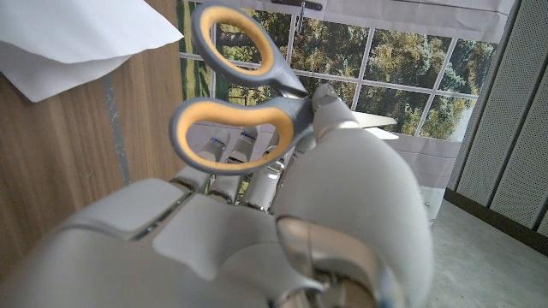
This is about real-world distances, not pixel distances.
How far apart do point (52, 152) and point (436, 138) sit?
2.583 feet

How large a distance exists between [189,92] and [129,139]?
249 millimetres

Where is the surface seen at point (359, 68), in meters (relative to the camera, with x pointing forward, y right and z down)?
(0.503, 0.215, -0.226)

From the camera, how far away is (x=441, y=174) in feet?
1.978

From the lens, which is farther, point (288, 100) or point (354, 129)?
point (288, 100)

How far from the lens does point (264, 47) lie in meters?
0.119

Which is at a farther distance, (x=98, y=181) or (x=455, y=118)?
(x=455, y=118)

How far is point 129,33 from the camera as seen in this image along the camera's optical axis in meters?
0.214

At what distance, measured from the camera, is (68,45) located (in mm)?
153

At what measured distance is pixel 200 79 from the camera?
0.518m

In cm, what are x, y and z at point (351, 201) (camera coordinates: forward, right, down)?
(5.1, 2.0, 1.0)

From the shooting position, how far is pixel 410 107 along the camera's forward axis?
528 mm

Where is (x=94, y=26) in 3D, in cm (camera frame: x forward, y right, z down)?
(18.5, -17.7, -12.0)

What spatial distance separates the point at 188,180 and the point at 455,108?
690mm

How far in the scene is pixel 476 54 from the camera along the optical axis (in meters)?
0.471

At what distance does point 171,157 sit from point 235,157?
15.96 inches

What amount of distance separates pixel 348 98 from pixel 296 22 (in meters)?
0.224

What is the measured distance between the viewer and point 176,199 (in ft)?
0.240

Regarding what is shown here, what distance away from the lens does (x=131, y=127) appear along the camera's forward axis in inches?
12.70

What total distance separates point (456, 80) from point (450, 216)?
963mm

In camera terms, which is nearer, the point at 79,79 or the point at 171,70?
the point at 79,79

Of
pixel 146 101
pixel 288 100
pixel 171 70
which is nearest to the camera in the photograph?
pixel 288 100

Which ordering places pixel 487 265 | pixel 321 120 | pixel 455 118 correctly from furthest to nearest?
1. pixel 487 265
2. pixel 455 118
3. pixel 321 120
